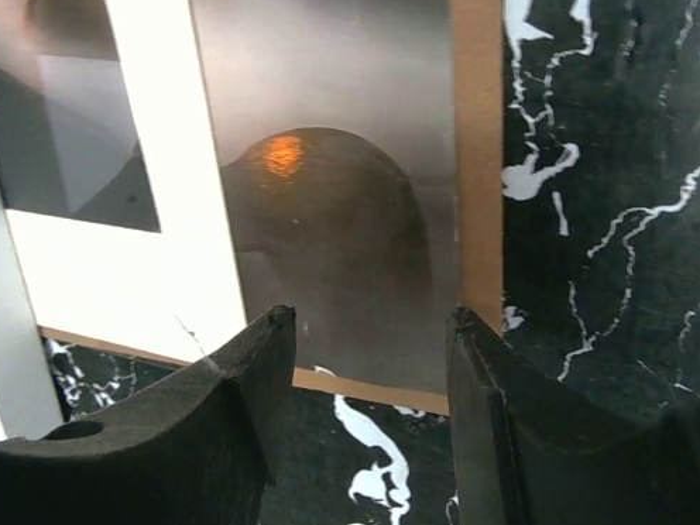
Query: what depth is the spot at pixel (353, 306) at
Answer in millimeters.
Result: 179
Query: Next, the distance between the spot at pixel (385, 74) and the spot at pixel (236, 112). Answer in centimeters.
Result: 4.4
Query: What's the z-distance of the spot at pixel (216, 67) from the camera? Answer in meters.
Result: 0.159
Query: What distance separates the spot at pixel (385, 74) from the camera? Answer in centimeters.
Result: 14.1
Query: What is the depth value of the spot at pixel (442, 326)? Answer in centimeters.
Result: 17.0
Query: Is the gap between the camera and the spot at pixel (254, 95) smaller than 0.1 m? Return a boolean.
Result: false
